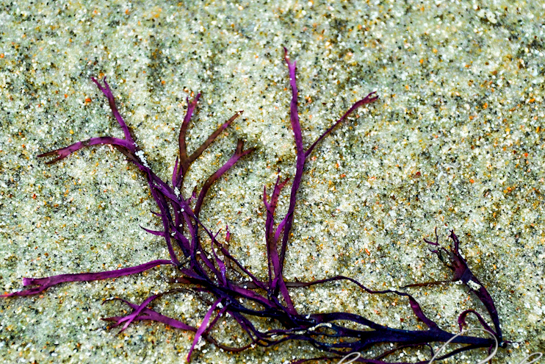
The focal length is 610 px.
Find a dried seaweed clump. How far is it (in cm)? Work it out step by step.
Position in the image: (264, 290)
Edge pixels: (39, 156), (497, 343)
Size in pixels = √((497 − 39)² + (343 − 156)²) = 495 px
Real size ≈ 10.5 cm
Depth = focal length × real size ÷ size in pixels = 610 × 10.5 ÷ 495 = 12.9 cm
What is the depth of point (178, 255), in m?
0.135
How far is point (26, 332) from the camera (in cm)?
12.8
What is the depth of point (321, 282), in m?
0.131
